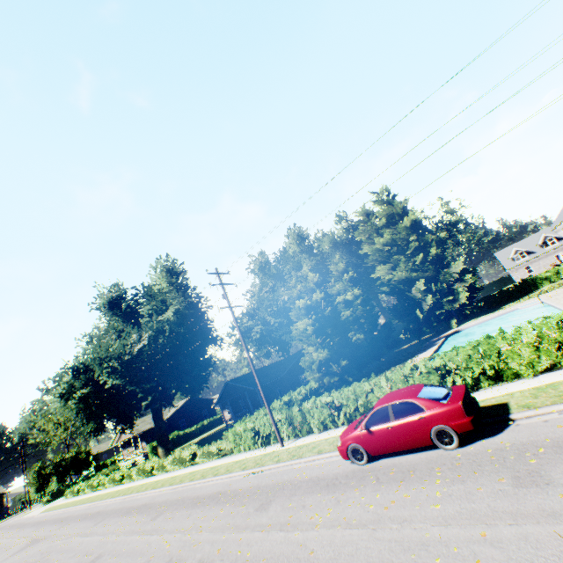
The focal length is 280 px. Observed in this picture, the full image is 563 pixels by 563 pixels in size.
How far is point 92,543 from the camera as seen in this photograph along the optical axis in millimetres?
14352

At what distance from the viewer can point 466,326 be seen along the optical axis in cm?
3528

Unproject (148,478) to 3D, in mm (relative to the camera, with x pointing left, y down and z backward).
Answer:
(12664, 18683, -26750)

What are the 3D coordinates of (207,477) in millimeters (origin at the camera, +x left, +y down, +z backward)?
(4489, 11820, -17000)

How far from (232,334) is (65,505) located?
3194 cm

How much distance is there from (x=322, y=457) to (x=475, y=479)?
6899 mm

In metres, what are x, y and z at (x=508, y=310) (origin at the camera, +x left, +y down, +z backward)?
(-26.40, 3.33, -32.81)

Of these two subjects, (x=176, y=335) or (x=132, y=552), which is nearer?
(x=132, y=552)

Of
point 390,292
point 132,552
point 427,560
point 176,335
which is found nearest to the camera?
point 427,560

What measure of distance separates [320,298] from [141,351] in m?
20.3

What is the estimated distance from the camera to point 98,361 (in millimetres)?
26641

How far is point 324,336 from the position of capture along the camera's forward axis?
28.0 metres

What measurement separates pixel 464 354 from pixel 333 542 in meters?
8.71

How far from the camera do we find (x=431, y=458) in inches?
318

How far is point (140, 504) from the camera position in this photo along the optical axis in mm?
18172

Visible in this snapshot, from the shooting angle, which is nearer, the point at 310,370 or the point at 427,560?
the point at 427,560

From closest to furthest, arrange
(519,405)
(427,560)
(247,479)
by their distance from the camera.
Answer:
(427,560), (519,405), (247,479)

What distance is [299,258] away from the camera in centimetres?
4869

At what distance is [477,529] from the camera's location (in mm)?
5043

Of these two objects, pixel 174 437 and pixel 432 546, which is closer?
pixel 432 546

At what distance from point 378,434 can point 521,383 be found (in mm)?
5800

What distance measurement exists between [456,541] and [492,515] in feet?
2.78

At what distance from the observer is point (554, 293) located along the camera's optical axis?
2958 cm
